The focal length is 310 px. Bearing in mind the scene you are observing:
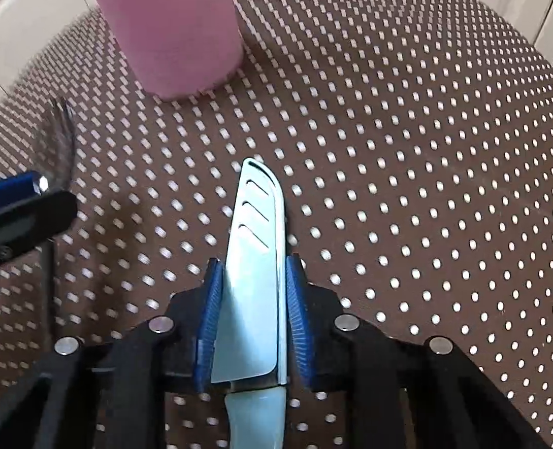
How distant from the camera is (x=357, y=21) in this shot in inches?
8.11

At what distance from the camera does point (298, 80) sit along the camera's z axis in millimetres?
183

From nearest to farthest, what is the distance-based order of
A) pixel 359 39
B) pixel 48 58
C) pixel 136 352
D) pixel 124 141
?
pixel 136 352 → pixel 124 141 → pixel 359 39 → pixel 48 58

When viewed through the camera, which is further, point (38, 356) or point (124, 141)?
point (124, 141)

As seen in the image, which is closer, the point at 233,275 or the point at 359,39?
the point at 233,275

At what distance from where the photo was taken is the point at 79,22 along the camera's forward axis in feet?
0.82

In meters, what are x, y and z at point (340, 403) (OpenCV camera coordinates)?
(0.029, 0.079, 0.118)

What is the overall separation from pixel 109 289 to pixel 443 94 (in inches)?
9.13

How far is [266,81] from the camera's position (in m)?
0.18

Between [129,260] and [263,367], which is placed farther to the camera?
[129,260]

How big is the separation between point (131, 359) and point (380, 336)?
0.06 m

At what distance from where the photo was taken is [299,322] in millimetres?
89

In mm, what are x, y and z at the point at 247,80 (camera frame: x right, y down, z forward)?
(-18, -92, 185)

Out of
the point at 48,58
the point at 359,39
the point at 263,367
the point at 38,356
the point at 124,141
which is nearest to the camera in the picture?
the point at 263,367

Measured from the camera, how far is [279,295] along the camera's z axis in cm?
11.7

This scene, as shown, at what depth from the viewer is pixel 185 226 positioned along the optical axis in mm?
154

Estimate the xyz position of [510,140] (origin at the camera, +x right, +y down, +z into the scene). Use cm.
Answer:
(15.6, -4.9, 15.9)

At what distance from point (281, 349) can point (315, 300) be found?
0.094ft

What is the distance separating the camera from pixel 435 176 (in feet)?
0.50

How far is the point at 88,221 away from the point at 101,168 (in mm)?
36

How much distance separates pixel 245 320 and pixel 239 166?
84mm

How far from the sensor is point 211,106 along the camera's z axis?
0.18 m

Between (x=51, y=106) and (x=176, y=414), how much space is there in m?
0.24
